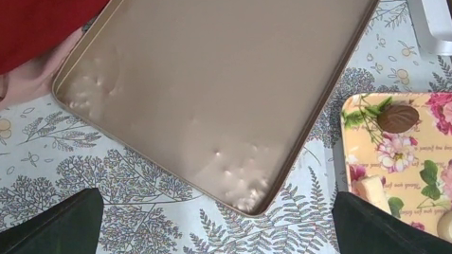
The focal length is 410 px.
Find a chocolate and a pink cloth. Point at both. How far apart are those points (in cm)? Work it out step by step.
Chocolate: at (398, 118), depth ~ 36.8 cm
Pink cloth: at (12, 88), depth ~ 31.9 cm
Offset across the image ~ 32.5 cm
Depth offset = 36.8 - 31.9 = 4.9 cm
Distance = sqrt(offset across the image**2 + depth offset**2) = sqrt(32.5**2 + 4.9**2) = 32.9 cm
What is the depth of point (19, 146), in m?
0.320
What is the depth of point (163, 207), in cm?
33.1
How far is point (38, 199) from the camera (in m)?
0.315
